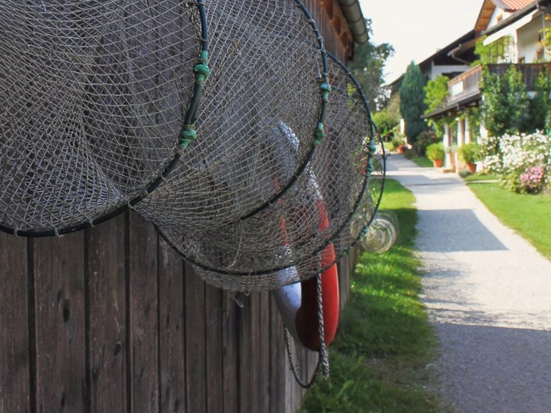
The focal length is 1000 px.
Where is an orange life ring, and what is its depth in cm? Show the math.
Location: (306, 299)
Opposite edges: (304, 346), (321, 200)
Apparent span = sqrt((321 - 304)^2 + (346 - 200)^2) = 147 px
Physical span ≈ 55.7 cm
Distance = focal length * physical span / apparent span = 1000 * 55.7 / 147 = 378.9 cm
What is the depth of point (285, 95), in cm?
276.4
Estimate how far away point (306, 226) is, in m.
3.12
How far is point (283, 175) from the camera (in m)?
2.81
